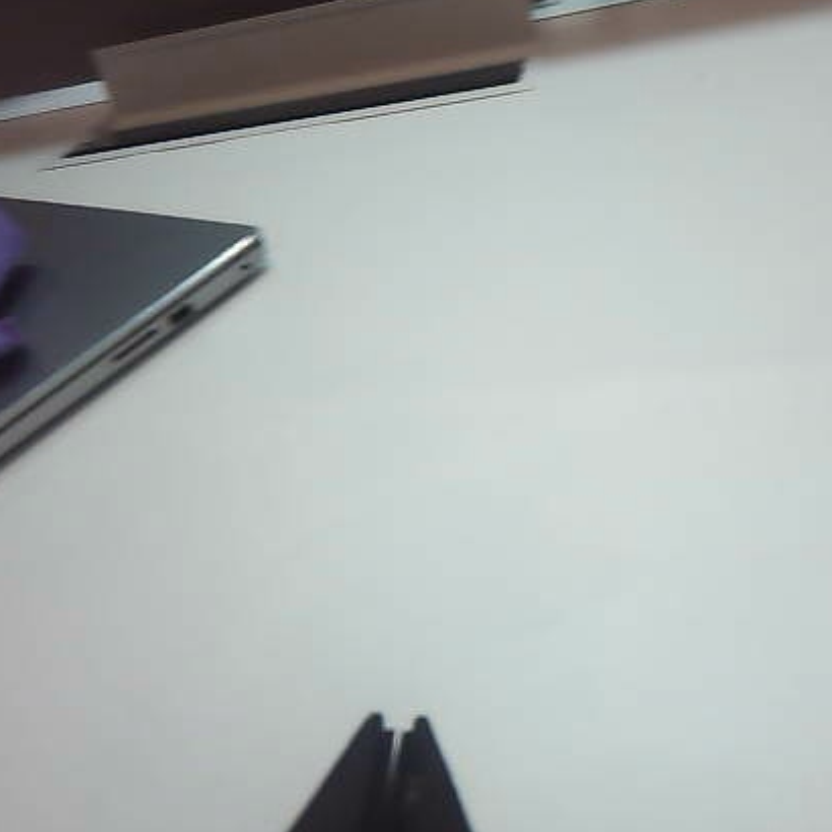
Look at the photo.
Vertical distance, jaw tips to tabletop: 12.3 centimeters.
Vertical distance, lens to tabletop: 20.5 centimeters.
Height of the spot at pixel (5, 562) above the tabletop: 0.0 centimeters.
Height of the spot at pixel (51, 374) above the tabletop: 1.9 centimeters.
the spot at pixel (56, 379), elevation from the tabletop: 1.7 centimeters.
